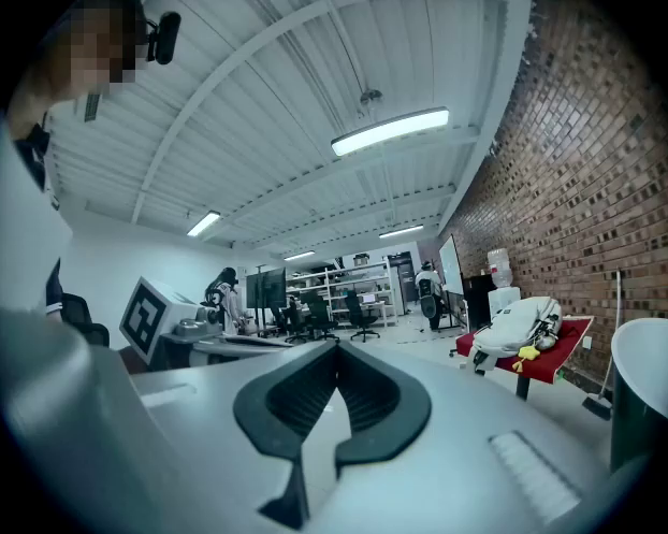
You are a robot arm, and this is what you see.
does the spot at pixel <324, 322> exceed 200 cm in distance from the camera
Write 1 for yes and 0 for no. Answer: 1
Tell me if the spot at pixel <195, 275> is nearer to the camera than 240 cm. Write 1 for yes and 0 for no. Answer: 0
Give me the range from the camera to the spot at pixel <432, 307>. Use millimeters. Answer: Looks like 3016 mm.
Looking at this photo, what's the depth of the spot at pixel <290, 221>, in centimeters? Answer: Close to 370.3 cm.
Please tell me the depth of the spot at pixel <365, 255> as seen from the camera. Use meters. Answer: 4.924 m from the camera.
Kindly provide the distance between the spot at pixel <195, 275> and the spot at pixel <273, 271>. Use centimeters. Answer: About 222.3 cm.
